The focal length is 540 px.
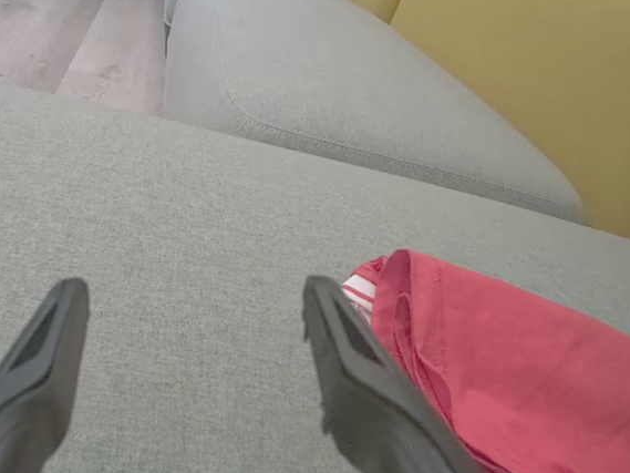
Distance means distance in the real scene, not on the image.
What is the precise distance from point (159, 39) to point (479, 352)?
6.275 ft

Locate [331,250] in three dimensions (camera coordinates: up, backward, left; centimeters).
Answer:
(-0.9, -34.3, -0.9)

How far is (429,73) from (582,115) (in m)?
0.26

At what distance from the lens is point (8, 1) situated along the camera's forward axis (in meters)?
1.69

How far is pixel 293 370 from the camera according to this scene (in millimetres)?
251

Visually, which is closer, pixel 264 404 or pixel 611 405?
pixel 264 404

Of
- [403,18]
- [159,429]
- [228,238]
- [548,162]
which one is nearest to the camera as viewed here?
[159,429]

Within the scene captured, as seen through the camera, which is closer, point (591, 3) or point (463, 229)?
point (463, 229)

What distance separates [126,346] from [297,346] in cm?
8.3

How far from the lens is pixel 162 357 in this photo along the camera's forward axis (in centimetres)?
22.5

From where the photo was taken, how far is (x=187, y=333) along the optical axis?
0.24 meters

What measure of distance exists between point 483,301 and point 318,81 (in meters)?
0.54

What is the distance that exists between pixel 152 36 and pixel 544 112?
55.73 inches

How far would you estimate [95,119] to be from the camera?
397mm

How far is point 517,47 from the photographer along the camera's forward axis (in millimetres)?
1133

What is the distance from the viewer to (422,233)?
41.6 centimetres

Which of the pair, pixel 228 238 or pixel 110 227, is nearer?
pixel 110 227

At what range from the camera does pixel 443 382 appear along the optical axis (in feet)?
0.79

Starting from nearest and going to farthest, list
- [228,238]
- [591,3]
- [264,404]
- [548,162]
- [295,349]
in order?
[264,404], [295,349], [228,238], [548,162], [591,3]

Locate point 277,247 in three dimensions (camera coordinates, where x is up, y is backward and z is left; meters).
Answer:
(-0.006, -0.324, 0.023)

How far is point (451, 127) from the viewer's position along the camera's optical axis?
800 mm

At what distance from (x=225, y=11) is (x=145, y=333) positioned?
0.92 m

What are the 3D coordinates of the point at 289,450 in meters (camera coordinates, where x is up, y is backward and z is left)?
(-0.086, -0.218, 0.010)
